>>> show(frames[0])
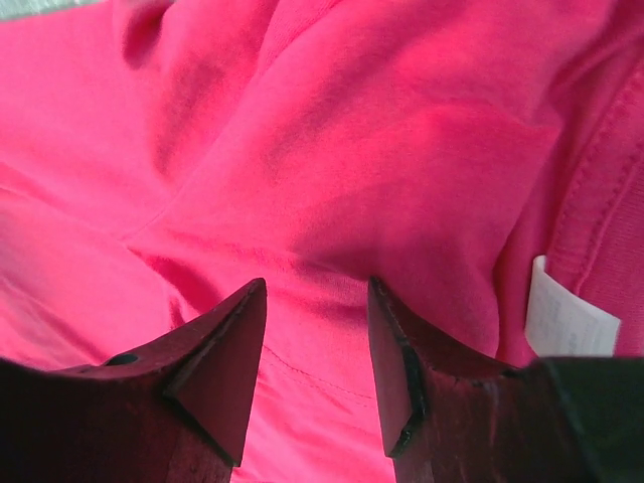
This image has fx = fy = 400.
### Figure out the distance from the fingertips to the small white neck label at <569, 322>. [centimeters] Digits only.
8.3

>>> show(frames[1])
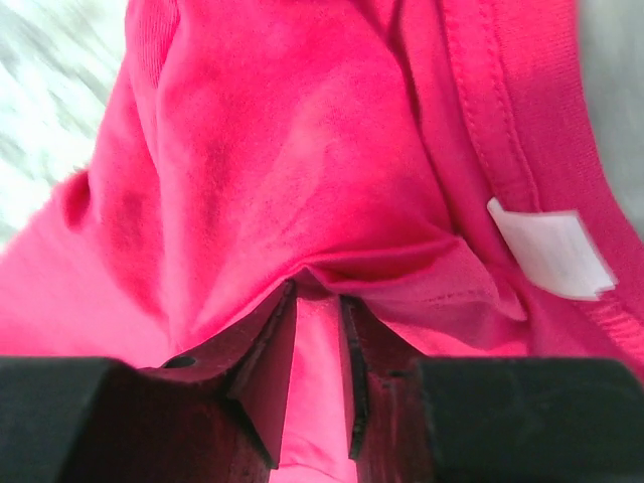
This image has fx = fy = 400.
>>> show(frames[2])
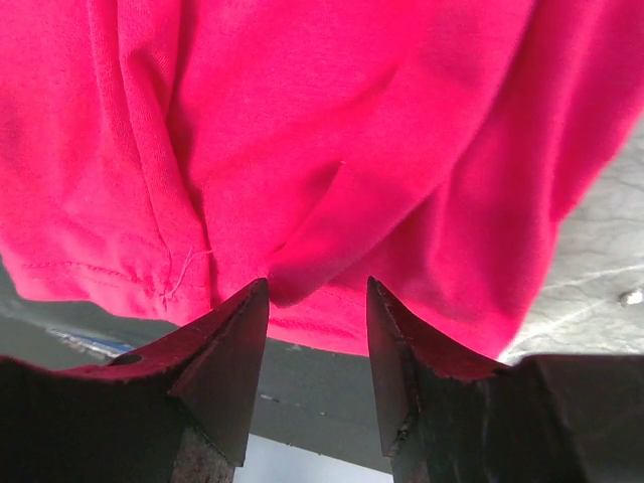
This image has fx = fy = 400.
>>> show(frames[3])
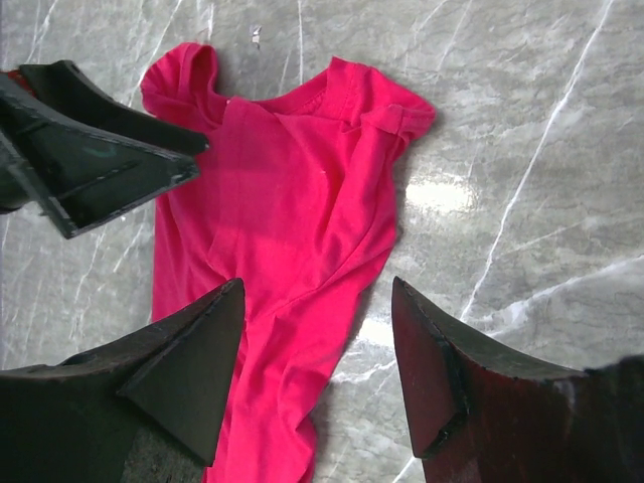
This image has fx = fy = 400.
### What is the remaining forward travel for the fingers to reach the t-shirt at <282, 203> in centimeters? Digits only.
13.6

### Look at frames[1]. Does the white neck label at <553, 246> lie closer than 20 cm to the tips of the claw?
yes

